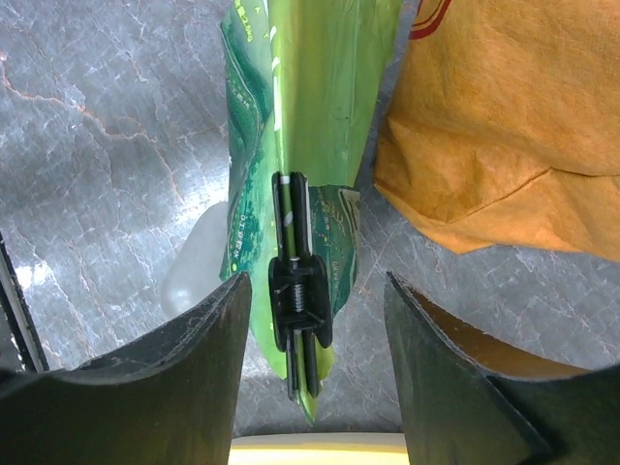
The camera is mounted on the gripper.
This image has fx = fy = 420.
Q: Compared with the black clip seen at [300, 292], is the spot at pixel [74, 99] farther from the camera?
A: Yes
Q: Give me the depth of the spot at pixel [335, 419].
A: Maybe 38 centimetres.
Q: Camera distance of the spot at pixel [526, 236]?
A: Depth: 31 centimetres.
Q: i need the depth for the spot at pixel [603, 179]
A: I'd estimate 22 centimetres.
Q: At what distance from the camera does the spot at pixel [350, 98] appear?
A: The depth is 23 centimetres.
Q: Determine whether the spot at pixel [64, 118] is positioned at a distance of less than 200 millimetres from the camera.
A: No
